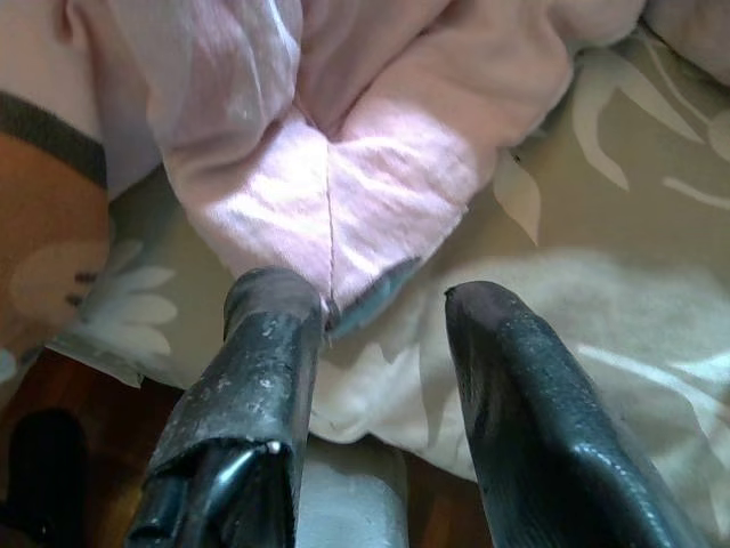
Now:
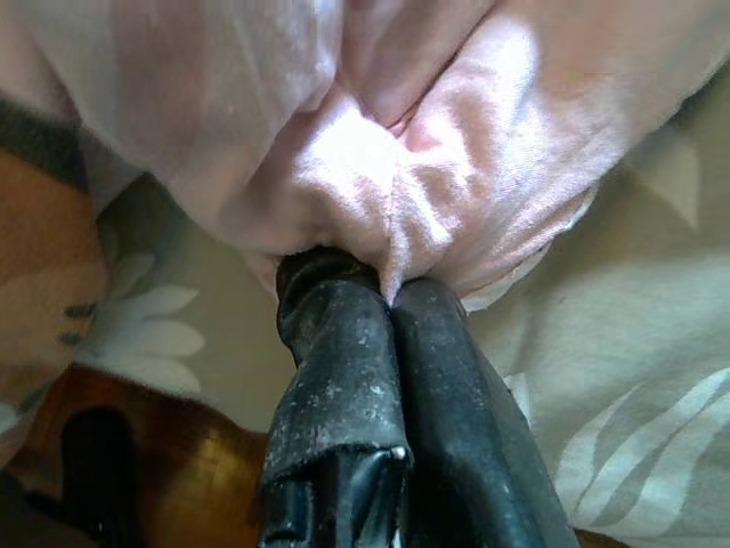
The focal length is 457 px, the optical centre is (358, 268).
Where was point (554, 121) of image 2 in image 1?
[439, 153]
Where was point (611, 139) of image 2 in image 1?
[476, 167]
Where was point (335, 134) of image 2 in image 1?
[299, 150]
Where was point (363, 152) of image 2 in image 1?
[316, 163]
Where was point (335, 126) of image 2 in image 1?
[299, 145]
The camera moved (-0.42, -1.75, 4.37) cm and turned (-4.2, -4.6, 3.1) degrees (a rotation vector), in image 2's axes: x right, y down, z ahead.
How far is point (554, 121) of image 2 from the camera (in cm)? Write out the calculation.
Match in image 1: (439, 153)
Lens distortion: small
Without the rotation = (439, 153) rotated by (4.2, 4.6, -3.1) degrees = (472, 109)
Parallax in x = 472 - 554 = -82 px
Pixels from centre = 472 - 358 = 114 px
Depth = (focal length * move right - pixels from centre * move ahead) / parallax = (457 * (-0.42) - 114 * 4.37) / (-82) = (-191.94 - 498.18) / (-82) = -690.12 / (-82) = 8.4 cm
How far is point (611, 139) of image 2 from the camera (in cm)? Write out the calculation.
Match in image 1: (476, 167)
Lens distortion: small
Without the rotation = (476, 167) rotated by (4.2, 4.6, -3.1) degrees = (512, 121)
Parallax in x = 512 - 611 = -99 px
Pixels from centre = 512 - 358 = 154 px
Depth = (focal length * move right - pixels from centre * move ahead) / parallax = (457 * (-0.42) - 154 * 4.37) / (-99) = (-191.94 - 672.98) / (-99) = -864.92 / (-99) = 8.7 cm
